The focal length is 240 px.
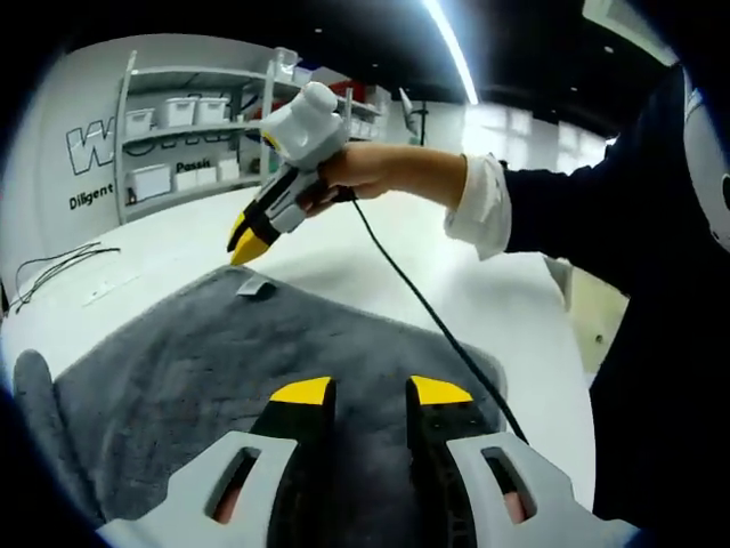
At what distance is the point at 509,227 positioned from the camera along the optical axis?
9.36 inches

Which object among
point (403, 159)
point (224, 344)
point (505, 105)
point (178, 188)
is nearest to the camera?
point (224, 344)

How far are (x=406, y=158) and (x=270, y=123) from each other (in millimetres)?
142

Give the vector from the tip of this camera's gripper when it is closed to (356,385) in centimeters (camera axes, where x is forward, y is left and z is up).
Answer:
(3.0, 0.6, -2.5)

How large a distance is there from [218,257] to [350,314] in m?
0.242

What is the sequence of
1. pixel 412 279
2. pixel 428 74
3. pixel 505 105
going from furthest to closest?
1. pixel 505 105
2. pixel 428 74
3. pixel 412 279

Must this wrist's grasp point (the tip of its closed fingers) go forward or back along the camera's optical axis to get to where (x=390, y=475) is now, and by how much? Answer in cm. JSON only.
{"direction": "back", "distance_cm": 2.8}

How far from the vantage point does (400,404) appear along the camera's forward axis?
5.57 inches

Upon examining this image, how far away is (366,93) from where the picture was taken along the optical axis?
13.093ft

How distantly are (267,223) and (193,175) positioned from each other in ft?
7.779

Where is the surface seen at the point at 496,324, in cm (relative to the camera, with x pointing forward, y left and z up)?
(22.2, -13.1, -5.1)

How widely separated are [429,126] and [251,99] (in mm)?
4413

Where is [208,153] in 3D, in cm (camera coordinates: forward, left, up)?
(204.2, 181.3, 136.4)

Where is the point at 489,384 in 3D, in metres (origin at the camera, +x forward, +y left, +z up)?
(0.154, -0.091, -0.083)

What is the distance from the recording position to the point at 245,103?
6.998 feet

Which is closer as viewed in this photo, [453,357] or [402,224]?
[453,357]

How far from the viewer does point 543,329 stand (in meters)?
0.213

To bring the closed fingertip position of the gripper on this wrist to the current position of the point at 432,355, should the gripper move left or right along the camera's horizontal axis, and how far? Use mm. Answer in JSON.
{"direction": "right", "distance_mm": 54}

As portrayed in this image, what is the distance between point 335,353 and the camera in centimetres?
18.0

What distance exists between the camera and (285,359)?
0.555 feet

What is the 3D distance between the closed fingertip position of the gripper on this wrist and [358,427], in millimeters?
41

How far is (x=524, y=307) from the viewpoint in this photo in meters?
0.251

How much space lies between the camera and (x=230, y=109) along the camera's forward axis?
2009 millimetres

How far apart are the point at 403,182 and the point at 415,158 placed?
0.100ft

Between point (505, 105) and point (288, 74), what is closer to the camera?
point (288, 74)

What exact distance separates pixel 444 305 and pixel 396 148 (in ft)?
0.576

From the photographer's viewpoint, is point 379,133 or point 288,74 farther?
point 379,133
